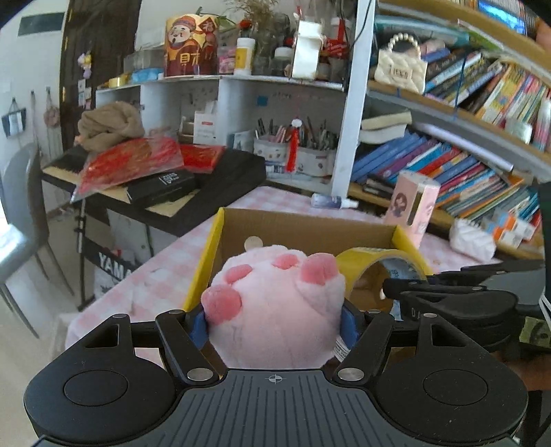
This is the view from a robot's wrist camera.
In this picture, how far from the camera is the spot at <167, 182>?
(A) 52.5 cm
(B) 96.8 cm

A

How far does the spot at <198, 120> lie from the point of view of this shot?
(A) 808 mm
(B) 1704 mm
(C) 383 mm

A

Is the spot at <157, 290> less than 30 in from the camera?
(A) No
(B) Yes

B

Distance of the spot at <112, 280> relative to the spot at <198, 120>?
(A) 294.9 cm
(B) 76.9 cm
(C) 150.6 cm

B

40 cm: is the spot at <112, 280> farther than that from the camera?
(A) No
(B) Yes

B

